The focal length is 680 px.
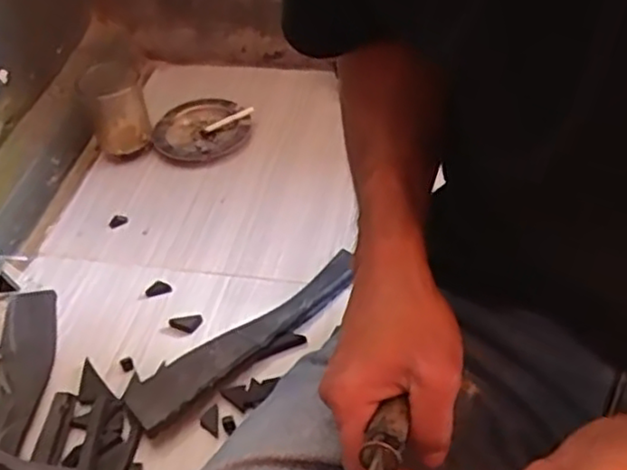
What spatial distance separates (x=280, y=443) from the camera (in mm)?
395

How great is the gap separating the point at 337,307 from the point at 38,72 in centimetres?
46.8

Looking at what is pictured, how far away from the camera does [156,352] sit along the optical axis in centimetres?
60.9

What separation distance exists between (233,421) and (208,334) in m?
0.094

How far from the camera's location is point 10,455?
53.4 centimetres

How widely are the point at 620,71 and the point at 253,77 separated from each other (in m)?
0.608

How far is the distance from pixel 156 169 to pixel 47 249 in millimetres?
153

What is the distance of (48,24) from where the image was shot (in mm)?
813

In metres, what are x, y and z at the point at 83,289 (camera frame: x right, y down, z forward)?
(-0.225, 0.054, 0.669)

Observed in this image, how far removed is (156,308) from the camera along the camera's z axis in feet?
2.127

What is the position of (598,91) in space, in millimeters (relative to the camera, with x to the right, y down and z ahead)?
(153, -77, 365)

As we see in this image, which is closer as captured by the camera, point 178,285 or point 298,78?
point 178,285

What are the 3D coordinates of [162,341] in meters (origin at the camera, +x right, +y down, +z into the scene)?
(-0.137, 0.096, 0.619)

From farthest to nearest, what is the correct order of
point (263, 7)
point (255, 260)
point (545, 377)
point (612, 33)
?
point (263, 7), point (255, 260), point (545, 377), point (612, 33)

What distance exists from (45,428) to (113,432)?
5.4cm

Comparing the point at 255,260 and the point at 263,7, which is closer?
the point at 255,260

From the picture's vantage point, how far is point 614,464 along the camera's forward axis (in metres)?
0.247

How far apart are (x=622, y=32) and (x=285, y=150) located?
482mm

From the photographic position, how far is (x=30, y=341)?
61.4 centimetres

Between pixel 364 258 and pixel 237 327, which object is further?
pixel 237 327

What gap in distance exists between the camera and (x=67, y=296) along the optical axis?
662 mm

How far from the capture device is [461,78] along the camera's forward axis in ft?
1.257

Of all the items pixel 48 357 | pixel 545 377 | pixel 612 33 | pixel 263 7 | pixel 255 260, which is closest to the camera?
pixel 612 33
